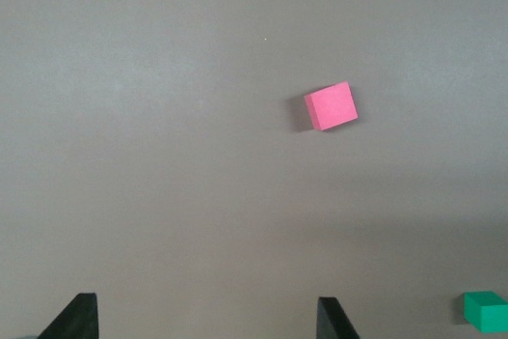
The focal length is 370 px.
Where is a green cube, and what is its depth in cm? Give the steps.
Position in the image: (486, 309)
Opposite edges: (487, 292), (487, 332)
Apparent size = 332 - 292 = 40 px
Real size ~ 7.0 cm
Distance = focal length * real size / apparent size = 370 * 7.0 / 40 = 64.8 cm
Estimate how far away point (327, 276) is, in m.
0.679
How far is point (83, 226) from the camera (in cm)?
68.2
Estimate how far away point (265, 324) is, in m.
0.699
